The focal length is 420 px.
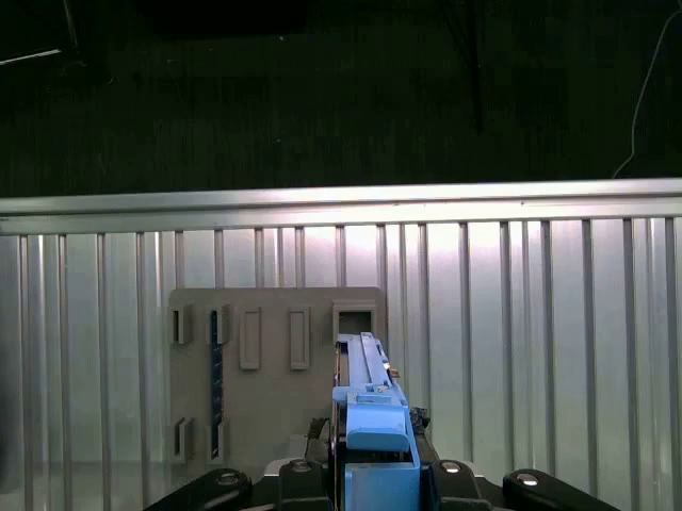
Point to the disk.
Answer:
(372, 409)

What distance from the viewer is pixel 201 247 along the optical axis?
291 millimetres

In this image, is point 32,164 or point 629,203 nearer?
point 629,203

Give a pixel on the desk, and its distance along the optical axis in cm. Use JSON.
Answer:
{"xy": [533, 341], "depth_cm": 28.6}

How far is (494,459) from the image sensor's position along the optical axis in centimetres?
28.7

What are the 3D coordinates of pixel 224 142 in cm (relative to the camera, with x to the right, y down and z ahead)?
(-30.1, -30.5, 108.5)

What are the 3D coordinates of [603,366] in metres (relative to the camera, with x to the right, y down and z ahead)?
(0.179, 0.073, 0.285)

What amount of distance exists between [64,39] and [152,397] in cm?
118.2

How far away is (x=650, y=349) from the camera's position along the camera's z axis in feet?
0.932

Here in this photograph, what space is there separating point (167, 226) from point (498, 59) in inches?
42.04

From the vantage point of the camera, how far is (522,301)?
0.941 ft

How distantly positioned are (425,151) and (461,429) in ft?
2.931

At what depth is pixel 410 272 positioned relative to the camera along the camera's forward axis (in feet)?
0.947

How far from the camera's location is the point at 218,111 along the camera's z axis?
3.560 ft

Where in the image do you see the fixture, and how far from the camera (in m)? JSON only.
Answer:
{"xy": [268, 320], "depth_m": 0.276}

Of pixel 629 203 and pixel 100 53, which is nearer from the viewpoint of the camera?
pixel 629 203

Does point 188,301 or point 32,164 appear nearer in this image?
point 188,301

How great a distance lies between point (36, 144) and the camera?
109.7 cm

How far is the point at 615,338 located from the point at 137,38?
1.249m

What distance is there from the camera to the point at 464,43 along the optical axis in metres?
1.079
